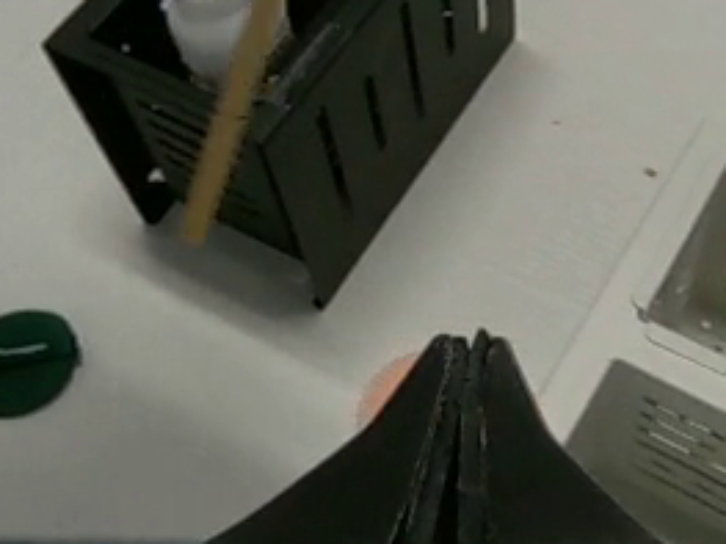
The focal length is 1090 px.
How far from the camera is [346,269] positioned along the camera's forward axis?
51.2 cm

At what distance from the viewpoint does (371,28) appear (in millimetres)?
435

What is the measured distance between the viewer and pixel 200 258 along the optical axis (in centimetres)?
53.5

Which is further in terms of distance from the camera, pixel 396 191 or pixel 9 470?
pixel 396 191

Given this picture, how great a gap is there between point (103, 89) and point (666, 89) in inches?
10.90

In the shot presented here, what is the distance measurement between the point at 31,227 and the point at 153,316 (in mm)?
86

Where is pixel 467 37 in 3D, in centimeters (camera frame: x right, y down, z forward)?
(5.1, -11.3, 51.8)

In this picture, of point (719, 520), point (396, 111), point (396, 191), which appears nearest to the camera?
point (719, 520)

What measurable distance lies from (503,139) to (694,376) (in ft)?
0.80

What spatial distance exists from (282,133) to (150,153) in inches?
4.98

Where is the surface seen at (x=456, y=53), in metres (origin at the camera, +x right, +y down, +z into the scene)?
(0.046, -0.105, 0.519)

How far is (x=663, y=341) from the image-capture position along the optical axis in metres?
0.33

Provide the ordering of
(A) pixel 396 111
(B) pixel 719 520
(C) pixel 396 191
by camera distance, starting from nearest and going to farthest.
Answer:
1. (B) pixel 719 520
2. (A) pixel 396 111
3. (C) pixel 396 191

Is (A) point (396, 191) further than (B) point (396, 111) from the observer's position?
Yes

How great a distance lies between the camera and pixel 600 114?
544mm

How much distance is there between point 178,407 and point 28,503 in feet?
0.24

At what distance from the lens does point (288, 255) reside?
1.720 ft

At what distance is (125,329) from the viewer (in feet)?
1.71

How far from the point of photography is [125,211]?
1.819ft

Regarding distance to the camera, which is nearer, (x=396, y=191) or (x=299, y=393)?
(x=299, y=393)

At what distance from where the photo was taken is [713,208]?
38.0cm

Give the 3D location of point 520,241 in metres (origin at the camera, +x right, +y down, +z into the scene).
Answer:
(0.076, -0.015, 0.513)
